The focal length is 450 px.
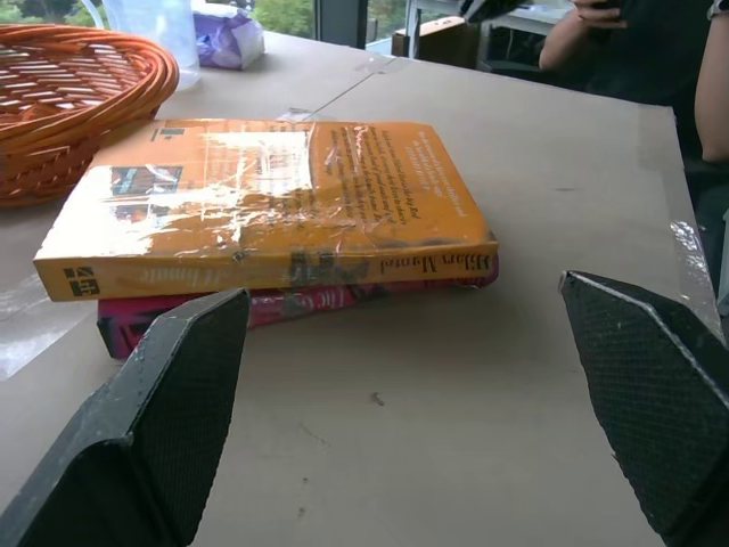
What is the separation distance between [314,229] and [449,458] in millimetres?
121

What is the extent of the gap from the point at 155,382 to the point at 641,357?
7.5 centimetres

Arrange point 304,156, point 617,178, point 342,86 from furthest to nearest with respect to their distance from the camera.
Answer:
point 342,86, point 617,178, point 304,156

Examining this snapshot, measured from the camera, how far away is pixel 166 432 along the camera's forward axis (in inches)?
2.48

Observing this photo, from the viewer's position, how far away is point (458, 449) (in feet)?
0.591

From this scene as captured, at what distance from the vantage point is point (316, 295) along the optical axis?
223 millimetres

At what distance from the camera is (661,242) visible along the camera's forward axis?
0.309m

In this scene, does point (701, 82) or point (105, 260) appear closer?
point (105, 260)

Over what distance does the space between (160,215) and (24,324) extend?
0.086 metres

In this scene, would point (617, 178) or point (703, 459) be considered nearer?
point (703, 459)

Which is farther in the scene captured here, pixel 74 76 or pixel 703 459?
pixel 74 76

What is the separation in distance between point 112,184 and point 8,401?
0.115m

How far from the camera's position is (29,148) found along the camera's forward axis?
0.255 m

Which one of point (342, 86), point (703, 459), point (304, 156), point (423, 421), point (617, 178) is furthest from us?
point (342, 86)

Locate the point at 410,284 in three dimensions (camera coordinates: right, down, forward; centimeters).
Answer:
(2.4, 0.5, 24.1)

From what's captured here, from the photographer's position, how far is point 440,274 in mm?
230

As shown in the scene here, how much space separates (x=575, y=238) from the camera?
304mm

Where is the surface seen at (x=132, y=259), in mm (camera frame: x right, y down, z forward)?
(-101, -7, 194)

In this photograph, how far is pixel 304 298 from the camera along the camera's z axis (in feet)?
0.725

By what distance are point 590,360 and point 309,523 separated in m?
0.117

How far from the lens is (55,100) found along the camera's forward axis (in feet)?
1.311

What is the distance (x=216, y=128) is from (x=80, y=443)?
0.922 ft

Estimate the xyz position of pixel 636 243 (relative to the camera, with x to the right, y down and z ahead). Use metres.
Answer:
(0.186, -0.022, 0.306)
